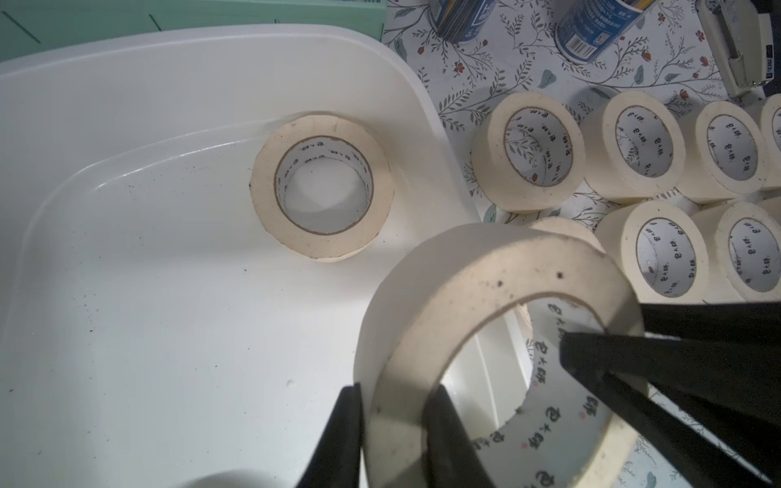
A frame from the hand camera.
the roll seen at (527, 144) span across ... 0.116 meters
